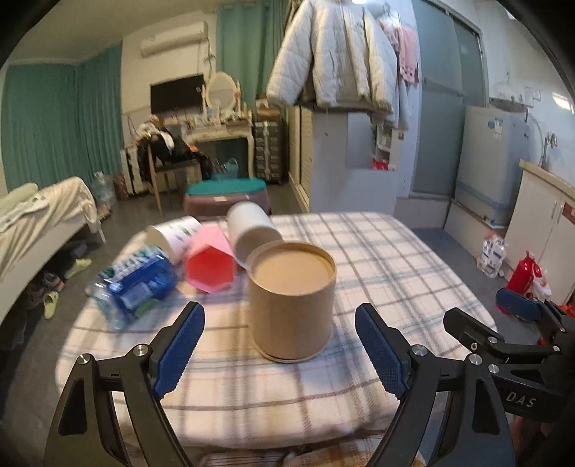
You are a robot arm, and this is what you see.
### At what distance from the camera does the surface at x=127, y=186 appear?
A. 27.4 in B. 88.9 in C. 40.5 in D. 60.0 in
B

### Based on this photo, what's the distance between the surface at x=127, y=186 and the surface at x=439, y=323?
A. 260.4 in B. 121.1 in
B

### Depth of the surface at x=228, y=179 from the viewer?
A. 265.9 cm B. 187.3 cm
B

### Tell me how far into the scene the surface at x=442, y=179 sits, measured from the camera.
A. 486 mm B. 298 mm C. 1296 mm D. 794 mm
C

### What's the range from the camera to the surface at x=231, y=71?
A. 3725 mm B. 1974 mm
B

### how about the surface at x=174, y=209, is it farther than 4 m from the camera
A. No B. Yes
A

